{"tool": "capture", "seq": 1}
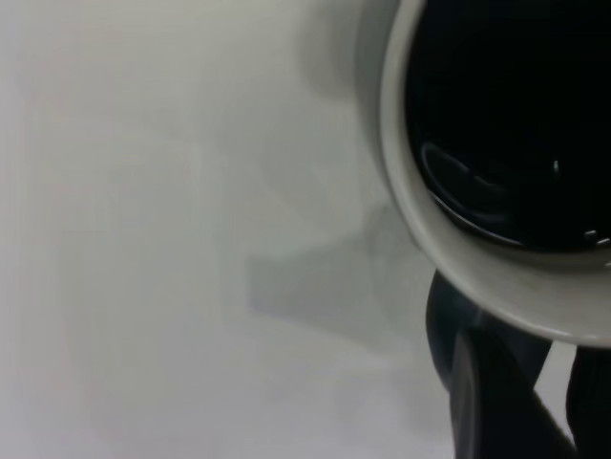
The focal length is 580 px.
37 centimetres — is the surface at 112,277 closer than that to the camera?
Yes.

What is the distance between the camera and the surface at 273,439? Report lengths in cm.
24.8

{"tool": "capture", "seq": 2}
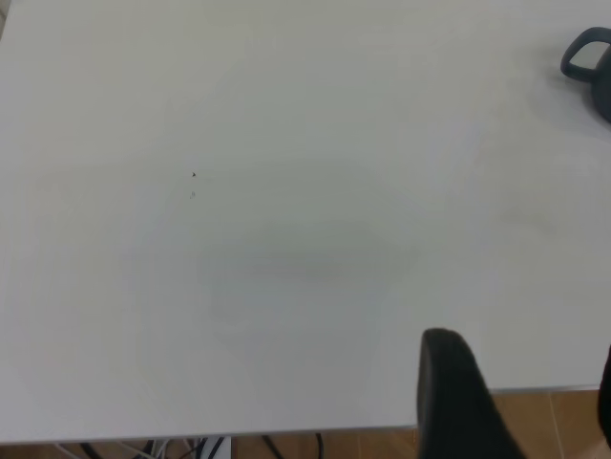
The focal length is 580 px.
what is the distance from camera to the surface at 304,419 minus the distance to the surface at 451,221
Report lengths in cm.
-7.1

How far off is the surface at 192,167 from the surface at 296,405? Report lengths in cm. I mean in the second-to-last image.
10.6

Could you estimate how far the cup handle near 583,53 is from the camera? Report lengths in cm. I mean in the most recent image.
60.8

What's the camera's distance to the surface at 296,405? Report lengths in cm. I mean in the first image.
24.1

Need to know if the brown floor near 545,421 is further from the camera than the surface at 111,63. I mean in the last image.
Yes.

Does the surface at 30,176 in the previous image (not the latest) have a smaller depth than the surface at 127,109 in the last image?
Yes.

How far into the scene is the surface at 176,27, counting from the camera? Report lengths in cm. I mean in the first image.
19.2

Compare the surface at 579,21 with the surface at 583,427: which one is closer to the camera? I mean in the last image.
surface at 579,21

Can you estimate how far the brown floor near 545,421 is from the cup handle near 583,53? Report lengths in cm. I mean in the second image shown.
84.0

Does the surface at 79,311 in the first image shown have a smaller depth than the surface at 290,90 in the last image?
Yes.

